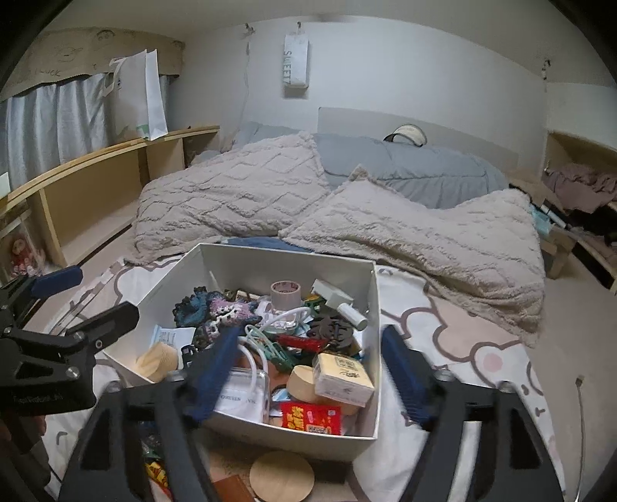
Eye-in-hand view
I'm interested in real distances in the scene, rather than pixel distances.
The Euclidean distance from pixel (x=399, y=424) to pixel (x=336, y=194) measures 67.5 cm.
From the camera's viewpoint, the farther of pixel (x=333, y=130) and pixel (x=399, y=424) is pixel (x=333, y=130).
Measured from the camera, pixel (x=349, y=181) is 80.7 cm away.
